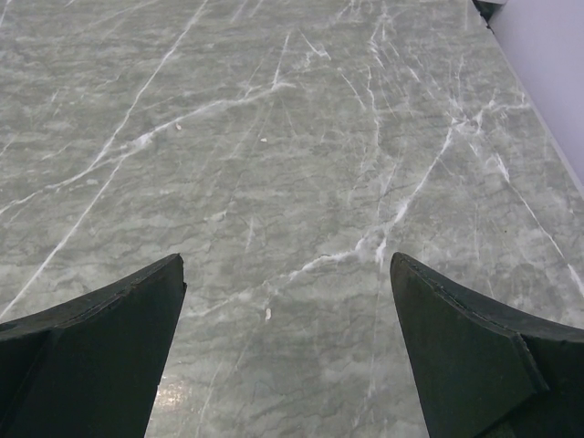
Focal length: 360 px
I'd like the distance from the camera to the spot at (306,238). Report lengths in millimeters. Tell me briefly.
263 mm, roughly.
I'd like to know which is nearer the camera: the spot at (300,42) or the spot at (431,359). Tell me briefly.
Going with the spot at (431,359).
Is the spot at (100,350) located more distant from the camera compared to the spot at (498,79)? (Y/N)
N.
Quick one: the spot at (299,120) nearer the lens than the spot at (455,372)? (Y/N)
N.
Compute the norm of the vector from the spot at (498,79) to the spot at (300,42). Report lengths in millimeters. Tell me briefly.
Around 216 mm, point to point.
